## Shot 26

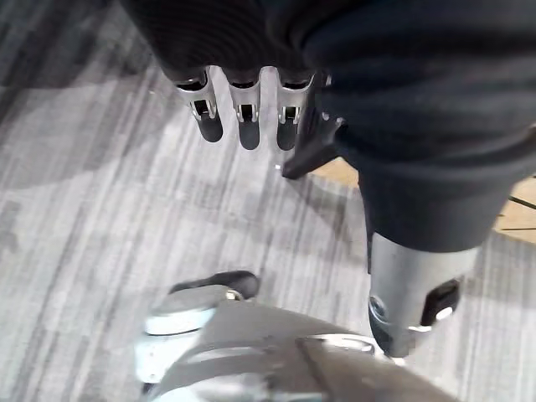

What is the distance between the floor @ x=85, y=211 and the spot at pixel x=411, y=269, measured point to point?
0.637 m.
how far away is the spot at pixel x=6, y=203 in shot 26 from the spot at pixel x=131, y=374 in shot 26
0.429 m.
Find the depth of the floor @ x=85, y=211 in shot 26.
0.537 m.
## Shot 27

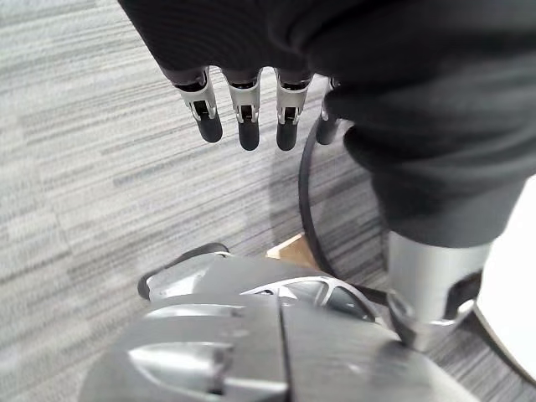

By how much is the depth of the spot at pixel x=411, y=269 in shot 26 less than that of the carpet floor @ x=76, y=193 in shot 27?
0.410 m.
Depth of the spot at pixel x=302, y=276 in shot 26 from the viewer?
0.607 m.
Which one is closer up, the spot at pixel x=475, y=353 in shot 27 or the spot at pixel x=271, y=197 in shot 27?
The spot at pixel x=271, y=197 in shot 27.
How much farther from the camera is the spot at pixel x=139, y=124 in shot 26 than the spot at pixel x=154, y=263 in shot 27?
0.079 m.
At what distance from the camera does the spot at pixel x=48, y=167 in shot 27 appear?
0.491 m.
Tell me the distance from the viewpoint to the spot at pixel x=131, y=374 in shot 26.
0.515 m.
